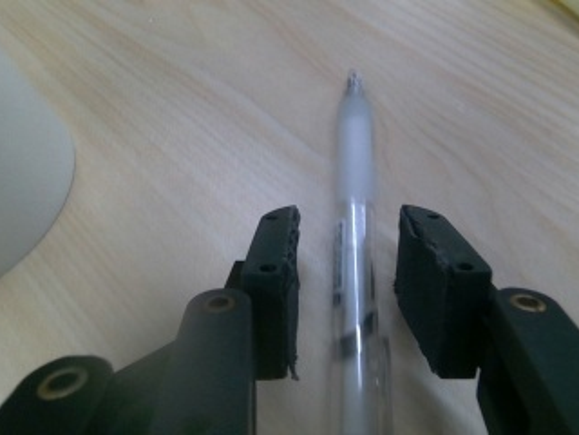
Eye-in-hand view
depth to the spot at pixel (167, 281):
11 cm.
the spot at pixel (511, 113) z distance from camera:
13 cm.
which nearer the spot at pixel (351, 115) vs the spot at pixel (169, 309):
The spot at pixel (169, 309).
